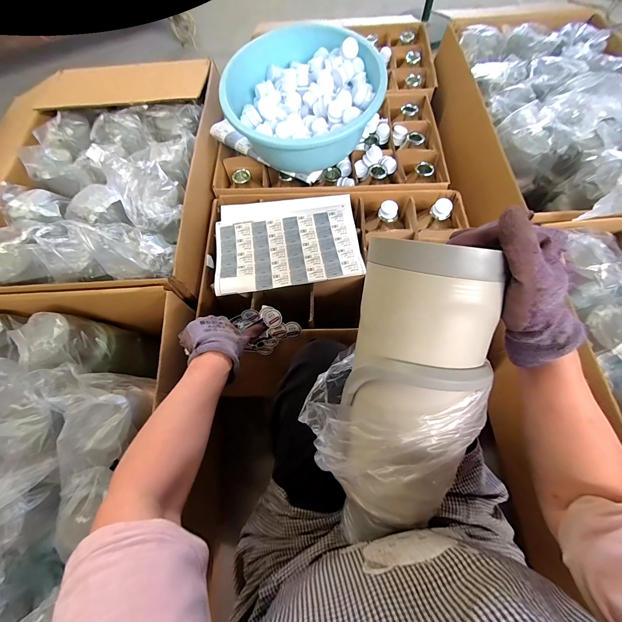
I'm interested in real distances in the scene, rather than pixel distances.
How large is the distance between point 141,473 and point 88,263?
49.0 cm

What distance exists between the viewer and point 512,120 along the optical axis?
0.688 meters

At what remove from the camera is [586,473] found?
0.912ft

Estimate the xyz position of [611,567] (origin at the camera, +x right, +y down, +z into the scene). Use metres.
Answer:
(0.244, 0.208, 0.237)

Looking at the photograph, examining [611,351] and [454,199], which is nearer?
[611,351]

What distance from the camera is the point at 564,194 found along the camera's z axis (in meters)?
0.665

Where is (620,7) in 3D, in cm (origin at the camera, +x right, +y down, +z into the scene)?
(146.8, -144.0, 138.8)

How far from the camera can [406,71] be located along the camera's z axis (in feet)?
2.947

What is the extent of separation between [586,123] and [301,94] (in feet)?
2.144

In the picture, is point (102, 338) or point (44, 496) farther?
point (102, 338)

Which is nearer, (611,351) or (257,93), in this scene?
(611,351)

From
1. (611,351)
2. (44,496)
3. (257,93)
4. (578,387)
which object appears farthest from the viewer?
(257,93)

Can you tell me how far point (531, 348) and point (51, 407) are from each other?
684 mm

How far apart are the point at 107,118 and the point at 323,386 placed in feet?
2.857

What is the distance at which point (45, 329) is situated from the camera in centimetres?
51.6

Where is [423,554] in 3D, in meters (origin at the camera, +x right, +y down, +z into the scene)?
(0.096, 0.208, 0.250)

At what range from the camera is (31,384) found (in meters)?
0.484

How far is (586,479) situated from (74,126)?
3.881ft

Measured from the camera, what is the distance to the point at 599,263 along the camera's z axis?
0.539 m

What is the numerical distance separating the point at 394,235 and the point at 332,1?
201.4cm

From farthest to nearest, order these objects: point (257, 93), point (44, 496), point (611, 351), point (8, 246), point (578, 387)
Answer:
point (257, 93) > point (8, 246) > point (611, 351) > point (44, 496) > point (578, 387)

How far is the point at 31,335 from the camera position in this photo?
501 millimetres

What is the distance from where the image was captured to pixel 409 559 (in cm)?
24.8
